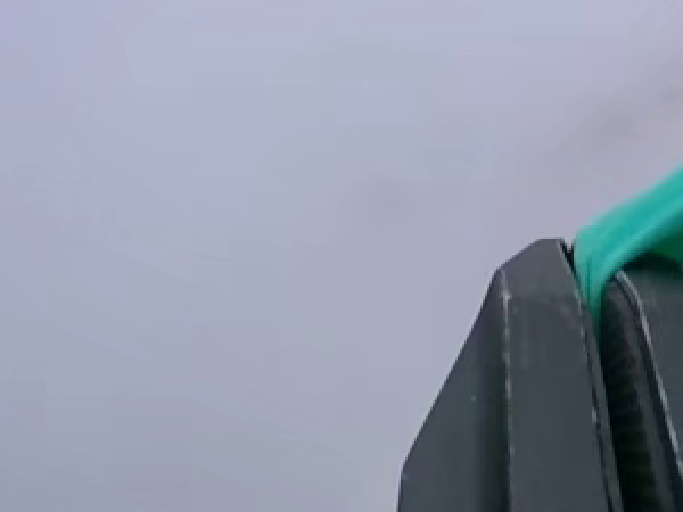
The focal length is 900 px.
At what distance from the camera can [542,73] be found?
50.3 cm

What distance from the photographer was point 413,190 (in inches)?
20.52

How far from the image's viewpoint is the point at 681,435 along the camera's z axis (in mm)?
64

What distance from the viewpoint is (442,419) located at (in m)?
0.072

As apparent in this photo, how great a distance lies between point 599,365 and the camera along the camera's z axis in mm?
73

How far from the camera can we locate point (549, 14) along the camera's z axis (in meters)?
0.495

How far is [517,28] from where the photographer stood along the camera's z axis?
1.633 feet
